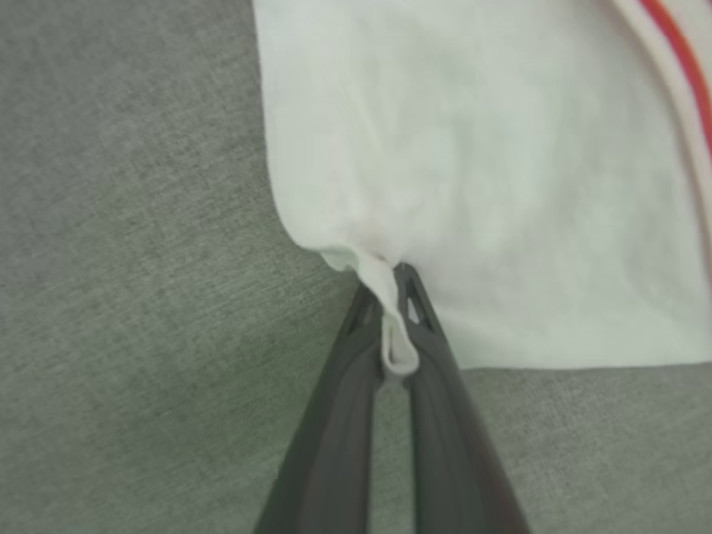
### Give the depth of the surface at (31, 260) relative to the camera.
~3.8in.

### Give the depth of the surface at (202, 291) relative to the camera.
~3.8in.

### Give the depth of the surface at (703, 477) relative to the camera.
~4.4in.

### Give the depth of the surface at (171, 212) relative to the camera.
~3.7in.

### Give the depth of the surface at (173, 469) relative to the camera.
~4.3in.

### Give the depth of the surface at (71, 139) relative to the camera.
~3.6in.

